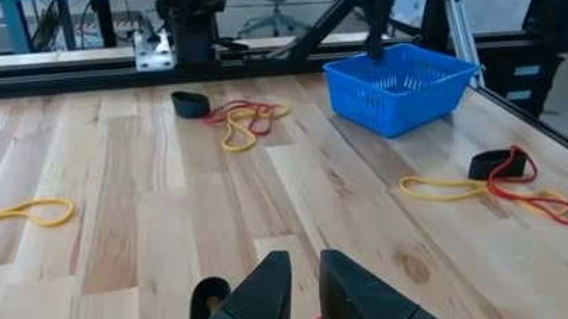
The along-axis distance from the fingertips to the blue basket at (381, 91) works out to 380 mm.
